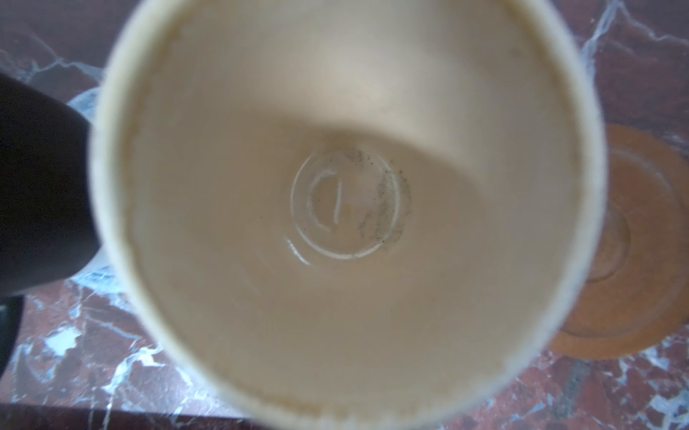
Can you tell how far the wood coaster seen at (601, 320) is from the camera, in inches? Answer in a sentence.
Answer: That's 4.8 inches.
Q: lateral offset of the wood coaster from the end effector's fingertips. Report lengths in inches. Tell me briefly.
Answer: From here, 5.3 inches right.
